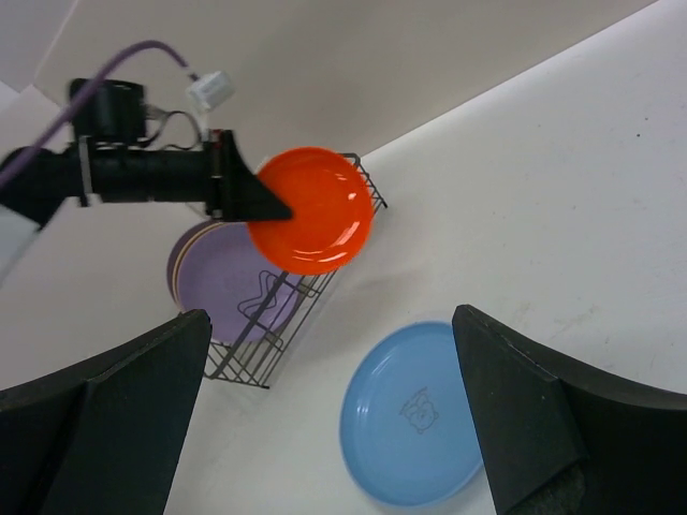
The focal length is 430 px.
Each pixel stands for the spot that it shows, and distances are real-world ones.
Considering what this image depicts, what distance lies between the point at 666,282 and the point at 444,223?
282 mm

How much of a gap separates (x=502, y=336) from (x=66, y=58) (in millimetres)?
1044

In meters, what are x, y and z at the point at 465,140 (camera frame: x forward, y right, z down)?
(0.680, 0.193, -0.194)

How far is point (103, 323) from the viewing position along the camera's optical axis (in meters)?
0.902

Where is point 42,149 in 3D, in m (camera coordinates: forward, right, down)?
(0.385, -0.278, -0.102)

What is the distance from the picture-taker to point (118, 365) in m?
0.093

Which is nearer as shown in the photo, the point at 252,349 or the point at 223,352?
the point at 252,349

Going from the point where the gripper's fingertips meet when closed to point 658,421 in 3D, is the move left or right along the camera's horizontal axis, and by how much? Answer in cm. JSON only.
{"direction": "right", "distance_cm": 4.3}

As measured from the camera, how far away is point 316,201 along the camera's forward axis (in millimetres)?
513

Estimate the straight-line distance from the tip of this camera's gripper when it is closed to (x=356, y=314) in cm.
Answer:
47.6

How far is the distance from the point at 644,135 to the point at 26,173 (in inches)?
24.85

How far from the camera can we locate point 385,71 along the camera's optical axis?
0.723m

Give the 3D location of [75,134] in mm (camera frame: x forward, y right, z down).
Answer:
(402, -258, -121)

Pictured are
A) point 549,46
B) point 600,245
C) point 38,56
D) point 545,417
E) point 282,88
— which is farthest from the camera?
point 38,56

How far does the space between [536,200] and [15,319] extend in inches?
35.77

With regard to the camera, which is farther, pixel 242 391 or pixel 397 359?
pixel 242 391

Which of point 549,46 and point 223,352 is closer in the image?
point 549,46

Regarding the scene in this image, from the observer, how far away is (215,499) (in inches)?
23.87

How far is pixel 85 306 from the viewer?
2.894 ft

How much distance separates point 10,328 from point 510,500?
94.1cm

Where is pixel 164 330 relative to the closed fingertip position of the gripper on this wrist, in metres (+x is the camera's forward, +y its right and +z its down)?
(-0.031, -0.045, 0.000)

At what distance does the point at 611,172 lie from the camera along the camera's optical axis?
0.470 meters

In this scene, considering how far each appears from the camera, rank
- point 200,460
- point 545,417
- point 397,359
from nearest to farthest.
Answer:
point 545,417, point 397,359, point 200,460

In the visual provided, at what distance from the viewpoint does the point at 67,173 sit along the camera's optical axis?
39.5 centimetres

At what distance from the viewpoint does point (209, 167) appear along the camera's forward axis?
0.440m

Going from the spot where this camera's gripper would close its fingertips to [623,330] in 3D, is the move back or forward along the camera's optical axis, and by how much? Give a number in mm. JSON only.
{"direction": "forward", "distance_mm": 226}

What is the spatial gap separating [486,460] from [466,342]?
1.34 inches
